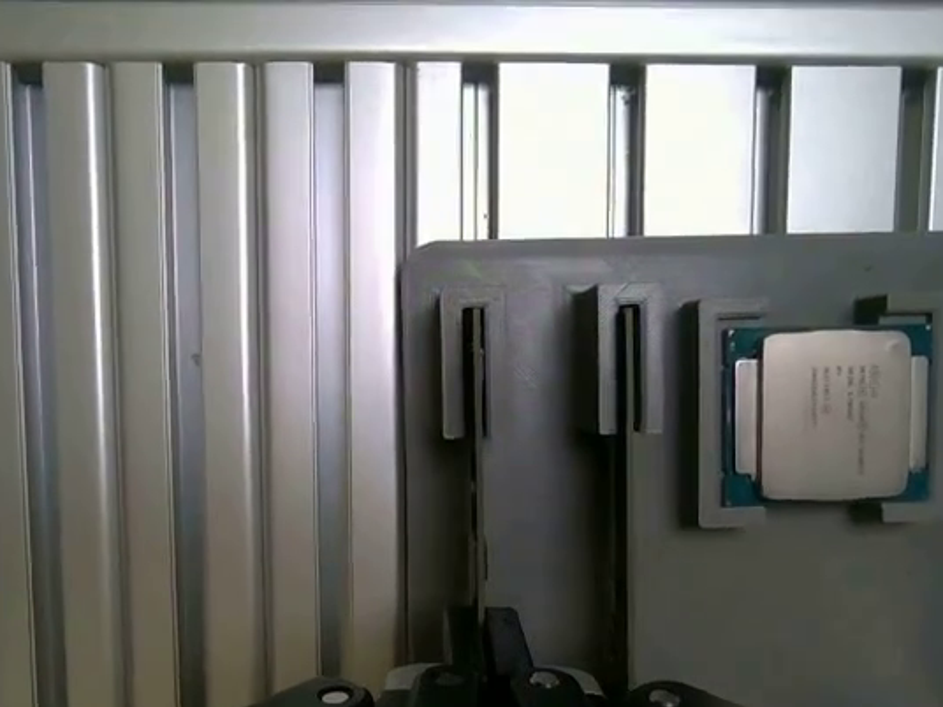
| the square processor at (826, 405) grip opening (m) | 0.05 |
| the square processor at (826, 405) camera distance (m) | 0.17 |
